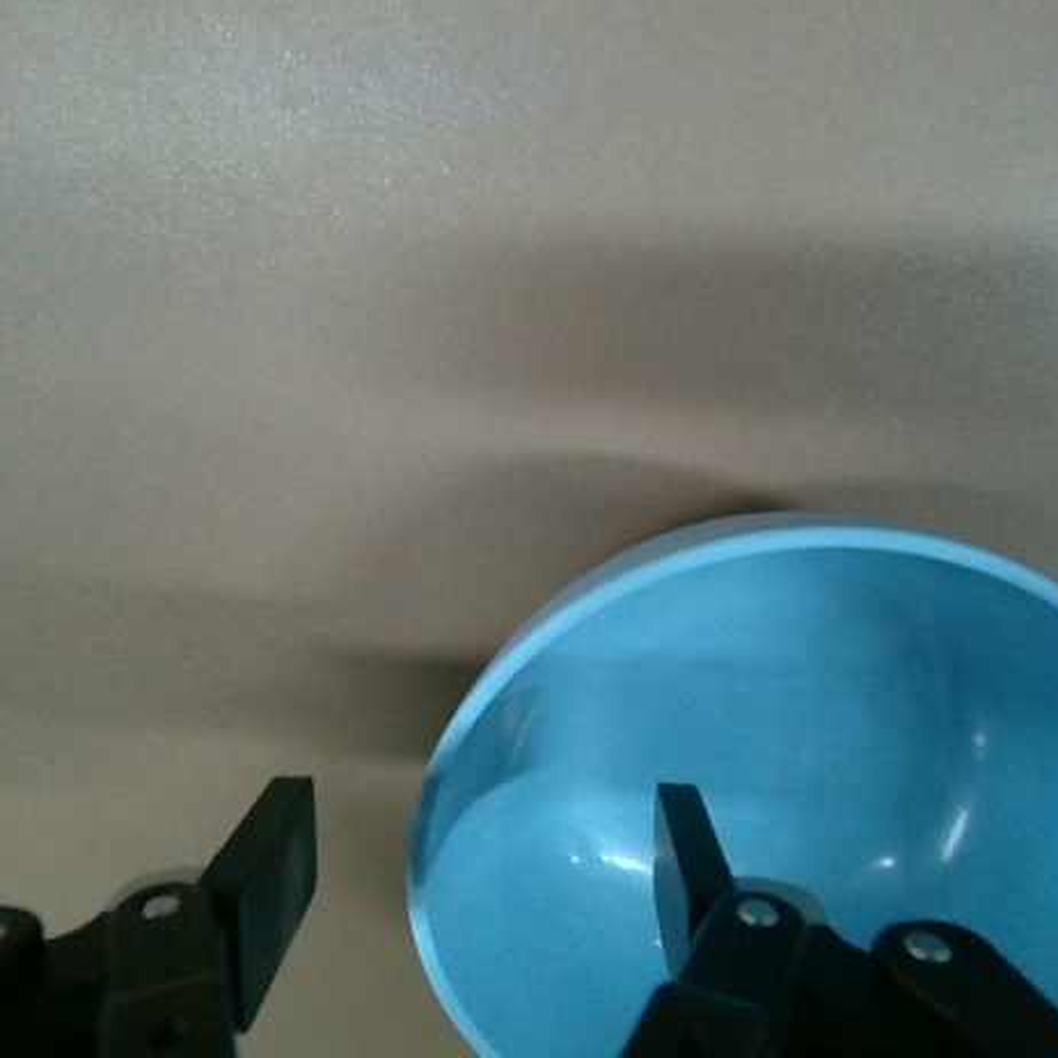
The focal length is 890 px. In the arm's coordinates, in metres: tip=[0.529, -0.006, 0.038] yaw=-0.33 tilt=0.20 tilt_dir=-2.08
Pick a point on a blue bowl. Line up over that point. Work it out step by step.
Blue bowl: at (914, 731)
Where the gripper would land: (494, 777)
Gap right in the image ≈ 0.091 m
Gap up in the image ≈ 0.006 m
Image right, in the arm's axes = (cos(yaw), sin(yaw)) = (cos(-0.33), sin(-0.33)) = (0.946, -0.324)
Image up, in the arm's axes = (-sin(yaw), cos(yaw)) = (0.324, 0.946)
Move = gap right × image right + gap up × image up = 0.091 × (0.946, -0.324) + 0.006 × (0.324, 0.946) = (0.088, -0.024) m
Goal = tip + move = (0.529, -0.006) + (0.088, -0.024) = (0.617, -0.030) m
Distance to move = √(0.088² + (-0.024)²) = 0.091 m
Lined up before moving (within 0.02 m)? 0.091 ≥ 0.02, so no
